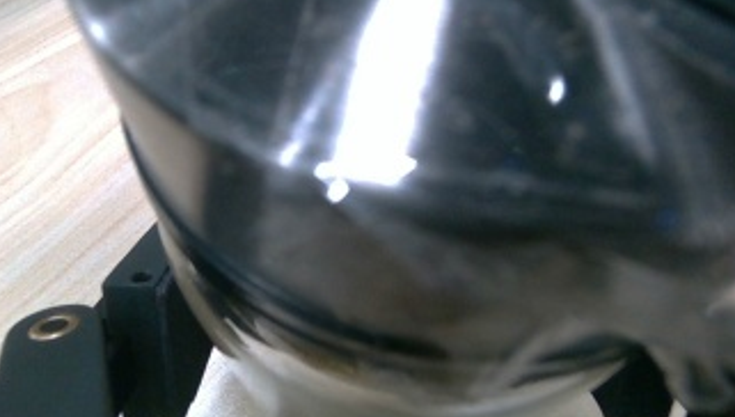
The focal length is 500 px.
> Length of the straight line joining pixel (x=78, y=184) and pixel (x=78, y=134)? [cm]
2.2 cm
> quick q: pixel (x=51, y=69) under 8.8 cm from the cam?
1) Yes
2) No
2) No
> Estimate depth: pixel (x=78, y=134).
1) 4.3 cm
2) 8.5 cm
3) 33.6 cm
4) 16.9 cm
4) 16.9 cm
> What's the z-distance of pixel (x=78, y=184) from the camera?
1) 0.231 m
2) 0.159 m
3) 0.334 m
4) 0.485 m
2) 0.159 m
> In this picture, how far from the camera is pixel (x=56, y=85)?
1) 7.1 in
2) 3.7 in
1) 7.1 in
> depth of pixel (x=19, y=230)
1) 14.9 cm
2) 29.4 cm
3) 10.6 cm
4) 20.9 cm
1) 14.9 cm
